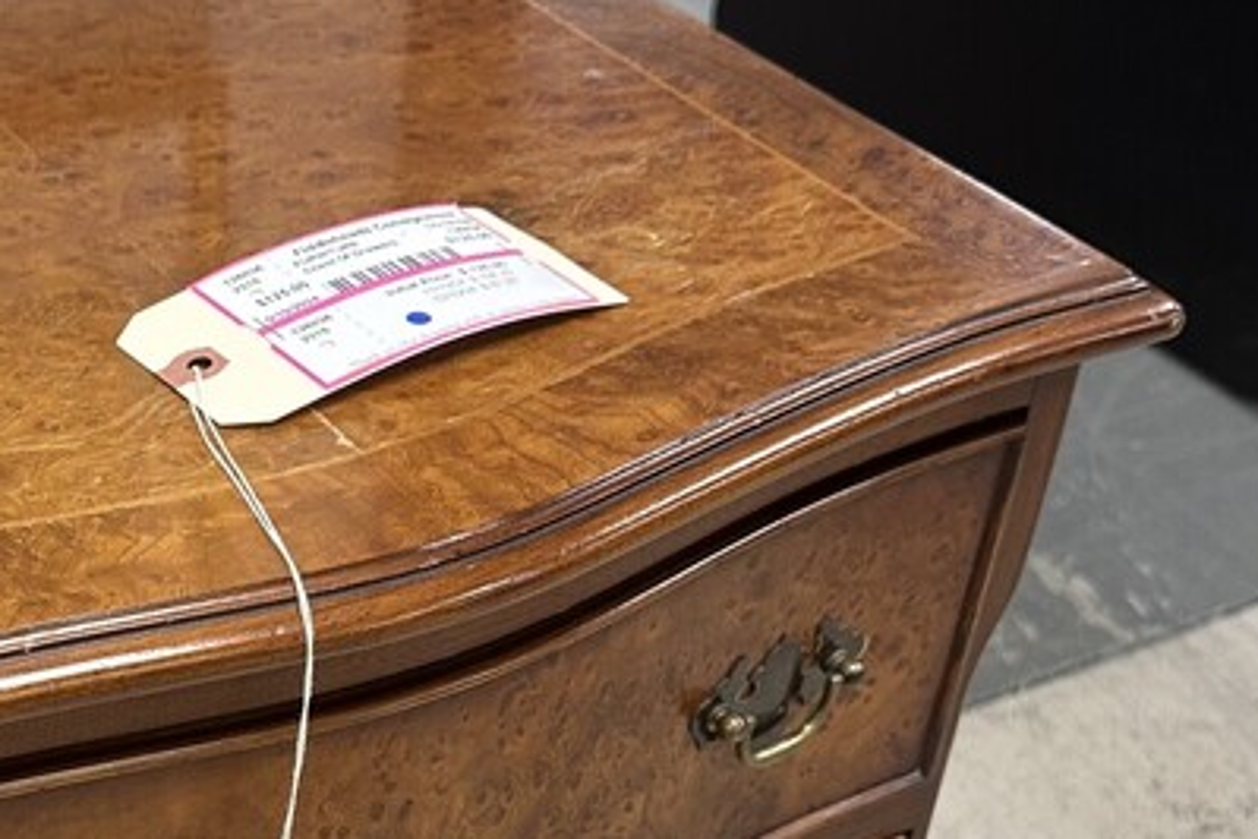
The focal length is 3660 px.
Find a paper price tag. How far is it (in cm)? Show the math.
Location: (351, 307)
Edges: (137, 357), (584, 269)
Size in pixels = sqrt((584 - 137)^2 + (357 - 269)^2) = 456 px
Real size ≈ 11.3 cm
Distance = focal length * real size / size in pixels = 3660 * 11.3 / 456 = 90.7 cm
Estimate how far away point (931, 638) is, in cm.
100.8
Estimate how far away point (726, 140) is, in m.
0.99
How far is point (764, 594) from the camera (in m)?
0.95
